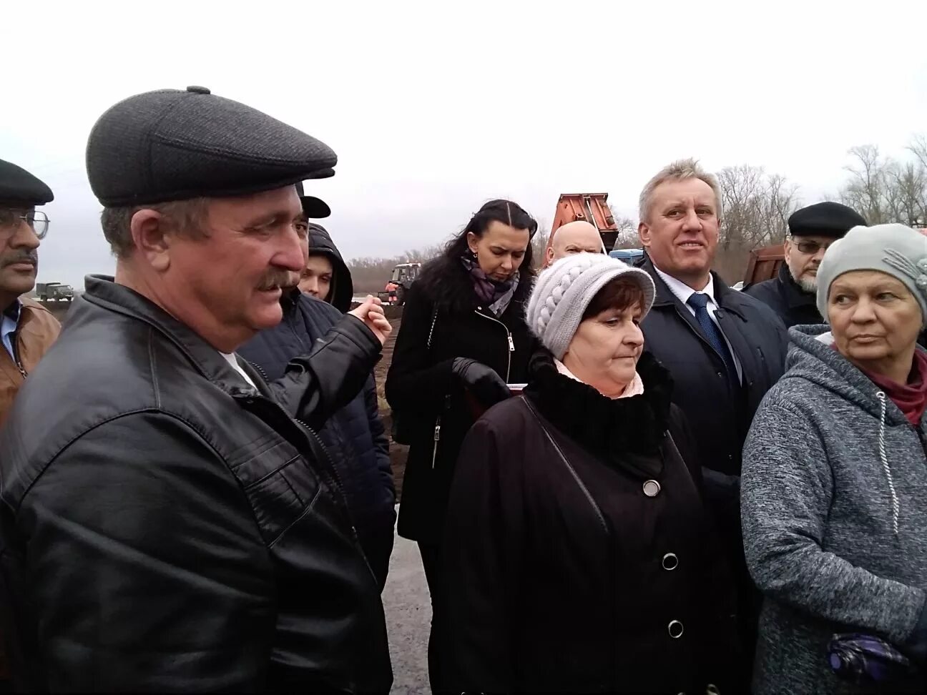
Who's closer to the camera, the black glove or the grey flat cap @ (194,150)?
1: the black glove
2: the grey flat cap
2

Who's closer to the camera, the spot at (138,482) or the purple scarf @ (491,287)?
1: the purple scarf @ (491,287)
2: the spot at (138,482)
2

Who's closer to the camera, the spot at (238,490) or the spot at (574,309)?
1: the spot at (238,490)
2: the spot at (574,309)
1

Who's closer to the camera, the spot at (274,204) or the white knit hat @ (576,296)?
1: the white knit hat @ (576,296)
2: the spot at (274,204)
2

The black glove @ (481,381) to the purple scarf @ (491,287), how far?
1: 38.4 cm
2: 8.0 cm
3: 17.5 cm
1

